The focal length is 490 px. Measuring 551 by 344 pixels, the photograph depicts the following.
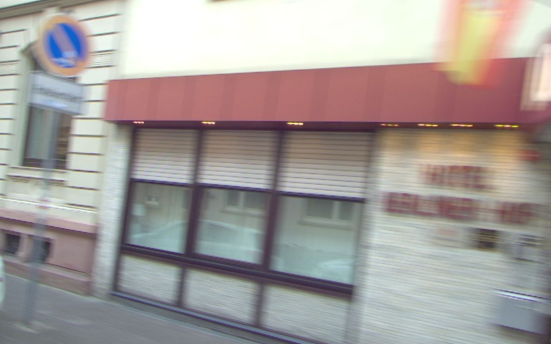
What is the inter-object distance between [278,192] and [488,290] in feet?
8.17

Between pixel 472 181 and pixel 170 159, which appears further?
pixel 170 159

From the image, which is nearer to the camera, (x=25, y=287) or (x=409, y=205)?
(x=409, y=205)

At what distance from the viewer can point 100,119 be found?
7535 mm

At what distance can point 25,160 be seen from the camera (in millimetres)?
8712

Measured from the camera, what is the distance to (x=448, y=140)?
510 centimetres

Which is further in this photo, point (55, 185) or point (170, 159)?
point (55, 185)

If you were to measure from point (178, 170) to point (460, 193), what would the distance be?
142 inches

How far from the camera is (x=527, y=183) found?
4.74 meters

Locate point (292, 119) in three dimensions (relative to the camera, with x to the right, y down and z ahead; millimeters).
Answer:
(186, -556, 5673)

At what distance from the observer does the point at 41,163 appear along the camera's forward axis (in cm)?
840

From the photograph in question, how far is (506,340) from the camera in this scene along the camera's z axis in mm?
4570

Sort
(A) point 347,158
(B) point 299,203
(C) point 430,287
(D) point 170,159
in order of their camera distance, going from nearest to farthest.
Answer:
(C) point 430,287 < (A) point 347,158 < (B) point 299,203 < (D) point 170,159

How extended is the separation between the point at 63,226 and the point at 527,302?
6.27 metres

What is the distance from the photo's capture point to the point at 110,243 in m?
7.06

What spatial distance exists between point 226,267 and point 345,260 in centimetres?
148

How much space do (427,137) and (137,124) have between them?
395 cm

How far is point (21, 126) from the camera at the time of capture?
8.69 metres

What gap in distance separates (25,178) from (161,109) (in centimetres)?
341

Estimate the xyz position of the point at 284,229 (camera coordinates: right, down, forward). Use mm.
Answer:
(107, 713, 6375)

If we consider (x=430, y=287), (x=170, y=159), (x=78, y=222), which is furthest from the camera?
(x=78, y=222)

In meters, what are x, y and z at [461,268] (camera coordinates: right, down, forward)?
(1.81, 0.92, 4.87)

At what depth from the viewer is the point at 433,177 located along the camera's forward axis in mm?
5090
